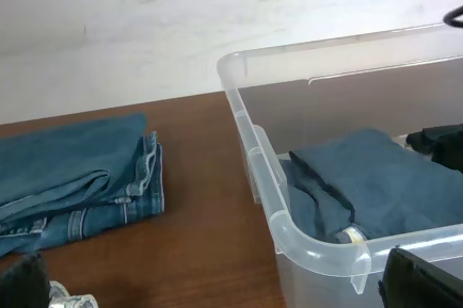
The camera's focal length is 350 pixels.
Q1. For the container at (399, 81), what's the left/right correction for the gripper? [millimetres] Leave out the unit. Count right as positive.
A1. 206

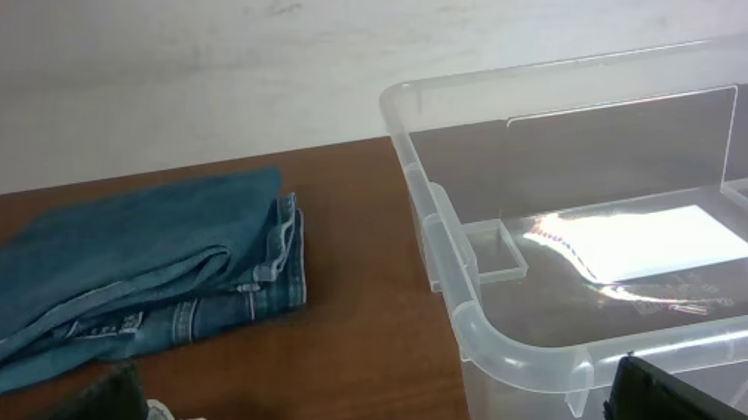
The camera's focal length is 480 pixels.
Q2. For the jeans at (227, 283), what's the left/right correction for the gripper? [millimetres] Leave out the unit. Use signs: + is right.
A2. -108

